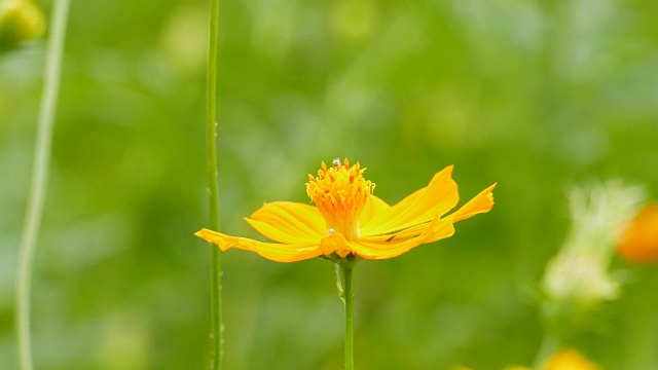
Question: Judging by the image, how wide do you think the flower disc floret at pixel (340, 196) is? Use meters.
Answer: approx. 0.012 m

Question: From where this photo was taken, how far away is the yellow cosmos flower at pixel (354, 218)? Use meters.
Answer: approx. 0.324 m

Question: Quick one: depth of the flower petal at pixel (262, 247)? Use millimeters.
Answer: approx. 287 mm

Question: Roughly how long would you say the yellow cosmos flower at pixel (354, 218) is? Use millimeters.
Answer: approx. 53 mm

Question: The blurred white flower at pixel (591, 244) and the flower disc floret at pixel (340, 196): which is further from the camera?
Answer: the blurred white flower

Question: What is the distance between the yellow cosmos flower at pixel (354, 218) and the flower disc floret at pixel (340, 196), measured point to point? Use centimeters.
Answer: approx. 0.5 cm

